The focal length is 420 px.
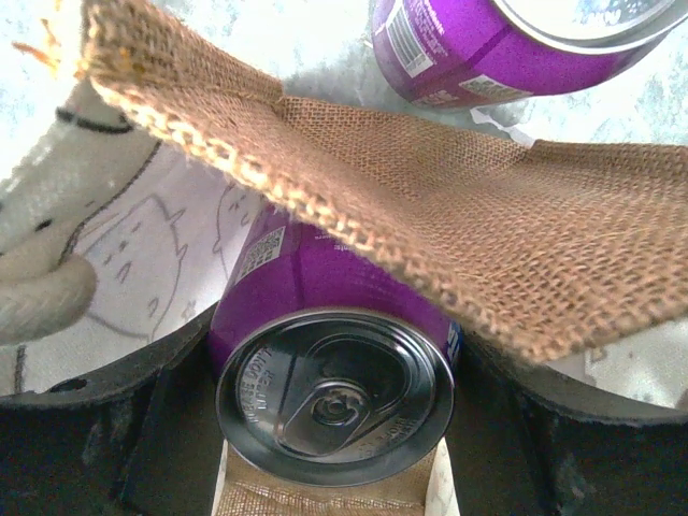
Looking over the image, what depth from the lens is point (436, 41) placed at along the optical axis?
97 mm

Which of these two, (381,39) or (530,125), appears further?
(530,125)

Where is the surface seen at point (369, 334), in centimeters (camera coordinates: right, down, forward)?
(0.5, 1.5, 8.7)

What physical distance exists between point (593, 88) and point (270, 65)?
0.482ft

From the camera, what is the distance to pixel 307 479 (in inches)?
4.08

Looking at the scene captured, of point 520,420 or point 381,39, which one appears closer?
point 520,420

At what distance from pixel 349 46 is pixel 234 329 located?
0.144 m

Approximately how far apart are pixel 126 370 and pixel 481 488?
80mm

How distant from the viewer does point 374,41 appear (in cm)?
17.1

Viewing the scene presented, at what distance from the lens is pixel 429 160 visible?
180mm

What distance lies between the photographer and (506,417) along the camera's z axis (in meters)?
0.080

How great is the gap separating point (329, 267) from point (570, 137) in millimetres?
163

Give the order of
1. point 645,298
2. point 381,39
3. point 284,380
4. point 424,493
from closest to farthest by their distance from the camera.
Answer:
point 645,298, point 284,380, point 381,39, point 424,493

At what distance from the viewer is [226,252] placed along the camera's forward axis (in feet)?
0.673

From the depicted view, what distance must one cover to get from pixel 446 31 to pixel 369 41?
10.2cm

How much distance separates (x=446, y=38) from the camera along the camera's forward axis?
0.304 feet

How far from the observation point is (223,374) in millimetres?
90

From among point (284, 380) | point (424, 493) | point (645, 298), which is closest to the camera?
point (645, 298)

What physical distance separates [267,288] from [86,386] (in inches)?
1.46

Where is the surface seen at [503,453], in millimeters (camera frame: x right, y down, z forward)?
(31, 37, 81)

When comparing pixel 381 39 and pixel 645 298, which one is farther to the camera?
pixel 381 39

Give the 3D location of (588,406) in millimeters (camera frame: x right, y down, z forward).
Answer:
(40, 24, 67)

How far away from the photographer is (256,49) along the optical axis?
0.594ft
